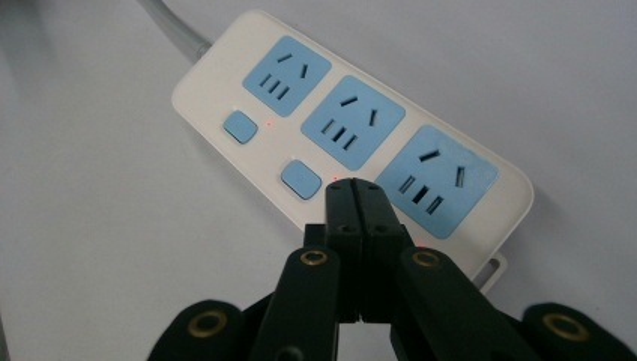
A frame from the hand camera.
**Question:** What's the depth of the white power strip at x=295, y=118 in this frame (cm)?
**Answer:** 14.7 cm

